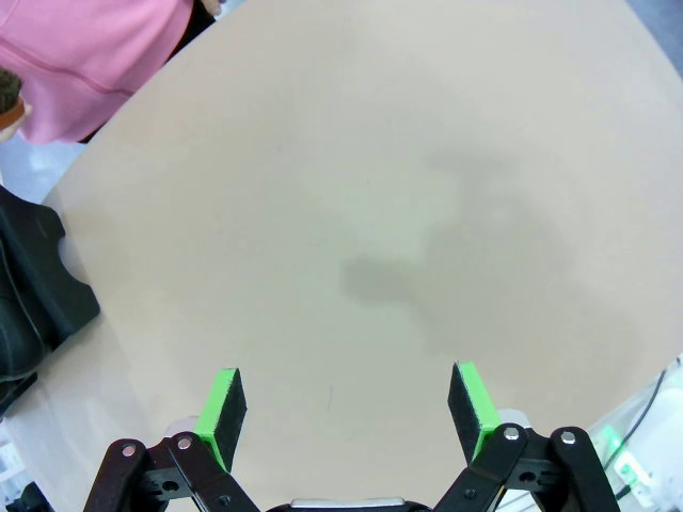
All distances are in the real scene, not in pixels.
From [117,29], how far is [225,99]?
0.239 meters

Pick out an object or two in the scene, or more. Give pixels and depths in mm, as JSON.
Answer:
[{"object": "bare table", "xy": [406, 214], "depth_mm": 348}]

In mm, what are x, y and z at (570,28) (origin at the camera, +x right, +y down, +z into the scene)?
(237, -244, 298)

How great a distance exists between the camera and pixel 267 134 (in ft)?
1.200

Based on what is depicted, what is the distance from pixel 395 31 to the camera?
0.334m

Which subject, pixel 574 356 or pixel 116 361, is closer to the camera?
pixel 574 356

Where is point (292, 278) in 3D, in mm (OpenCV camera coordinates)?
(-47, 14, 373)

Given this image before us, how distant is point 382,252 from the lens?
13.97 inches

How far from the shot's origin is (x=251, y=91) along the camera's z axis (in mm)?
365

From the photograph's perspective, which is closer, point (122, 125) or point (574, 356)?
point (574, 356)

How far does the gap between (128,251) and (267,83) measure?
24.6cm

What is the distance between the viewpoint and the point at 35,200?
1611 millimetres

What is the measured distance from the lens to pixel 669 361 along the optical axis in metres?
0.303

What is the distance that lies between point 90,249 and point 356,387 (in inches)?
14.39

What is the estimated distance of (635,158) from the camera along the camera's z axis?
0.298 metres

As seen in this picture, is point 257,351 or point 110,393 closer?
point 257,351

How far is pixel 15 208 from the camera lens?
1.130 ft

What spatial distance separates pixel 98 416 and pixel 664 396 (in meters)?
0.810
